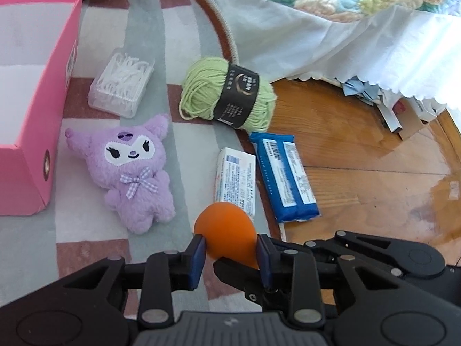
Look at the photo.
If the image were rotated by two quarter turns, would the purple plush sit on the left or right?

right

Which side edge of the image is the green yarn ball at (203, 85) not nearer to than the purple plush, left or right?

left

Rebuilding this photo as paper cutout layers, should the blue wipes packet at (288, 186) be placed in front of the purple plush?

no

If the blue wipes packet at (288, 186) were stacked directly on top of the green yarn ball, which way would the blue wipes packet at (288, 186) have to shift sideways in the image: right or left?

left

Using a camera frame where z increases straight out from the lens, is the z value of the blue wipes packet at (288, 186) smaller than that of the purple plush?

no

